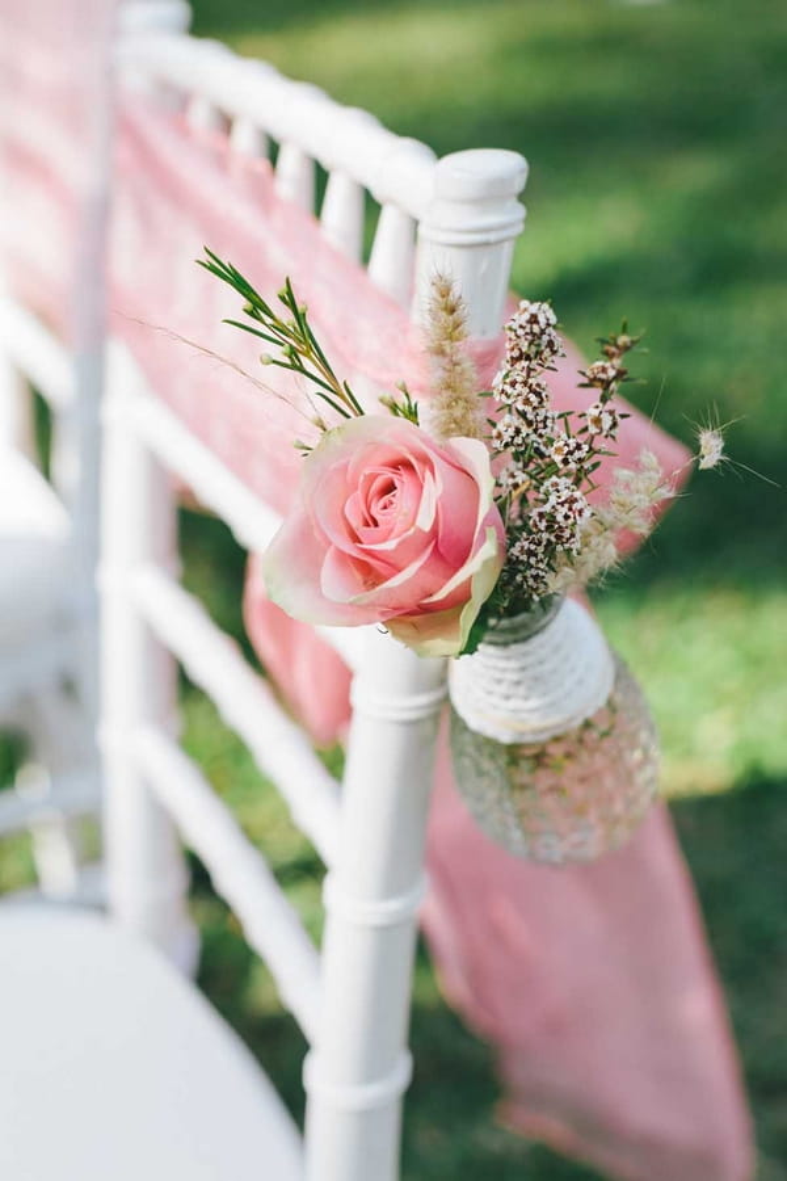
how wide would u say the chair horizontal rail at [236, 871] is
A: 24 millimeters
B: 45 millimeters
A
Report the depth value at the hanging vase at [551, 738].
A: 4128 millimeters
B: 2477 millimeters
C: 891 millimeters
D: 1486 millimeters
C
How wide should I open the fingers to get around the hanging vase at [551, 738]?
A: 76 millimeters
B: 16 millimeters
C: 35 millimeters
A
